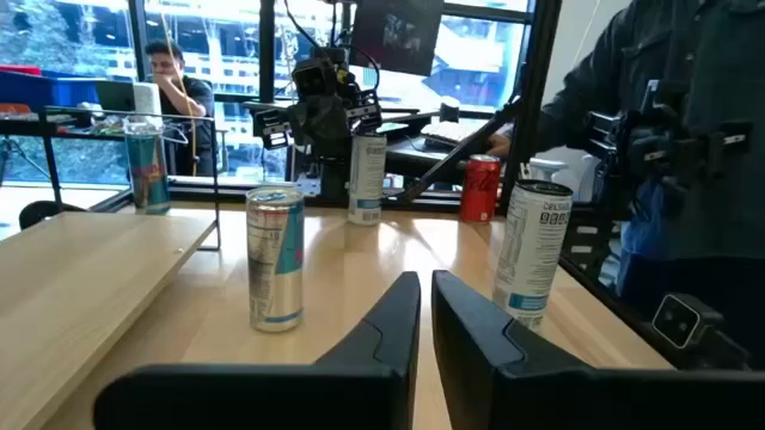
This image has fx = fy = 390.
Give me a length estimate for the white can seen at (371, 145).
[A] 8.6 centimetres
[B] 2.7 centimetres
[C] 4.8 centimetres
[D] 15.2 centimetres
[D]
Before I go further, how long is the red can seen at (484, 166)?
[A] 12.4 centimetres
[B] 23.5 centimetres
[A]
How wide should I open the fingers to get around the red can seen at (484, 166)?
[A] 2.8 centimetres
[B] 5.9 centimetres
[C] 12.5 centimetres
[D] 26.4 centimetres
[B]
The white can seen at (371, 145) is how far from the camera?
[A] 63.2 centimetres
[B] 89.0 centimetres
[A]
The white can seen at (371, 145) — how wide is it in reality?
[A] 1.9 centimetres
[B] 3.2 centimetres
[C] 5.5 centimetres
[C]
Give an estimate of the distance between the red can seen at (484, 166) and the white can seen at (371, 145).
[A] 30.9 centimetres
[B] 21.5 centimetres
[B]
